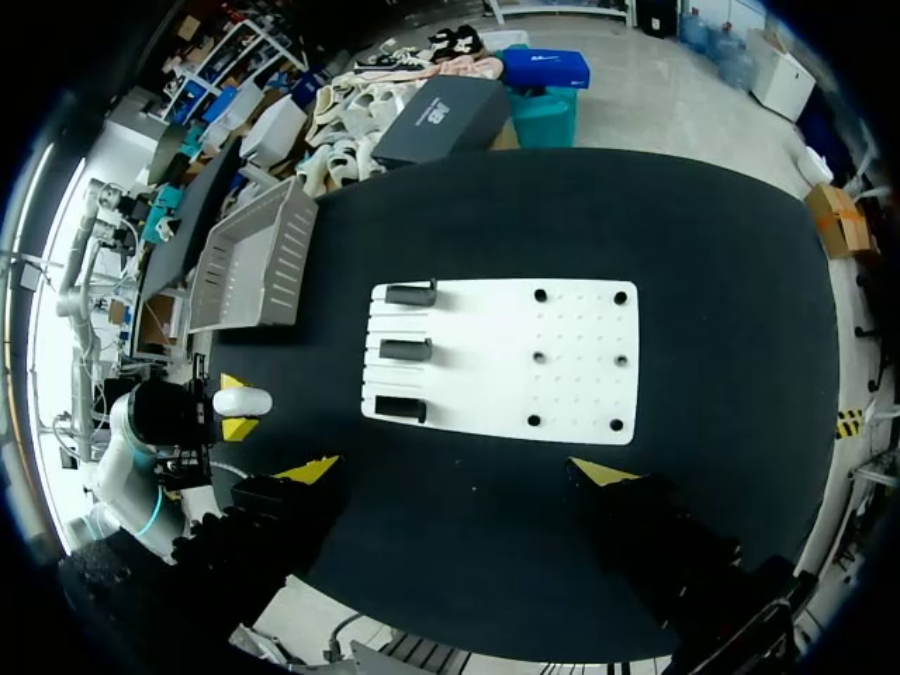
**Question:** Which is nearer in depth, the stands seen at (405, 350) or the held case seen at (241, 402)?
**Answer:** held case

**Question:** From this vantage point, how far off is the basket seen at (259, 253), in centimetres? Digits only.
**Answer:** 48.0

**Question:** Could a parallel gripper set to 38 centimetres close around the board seen at (575, 359)?
**Answer:** yes

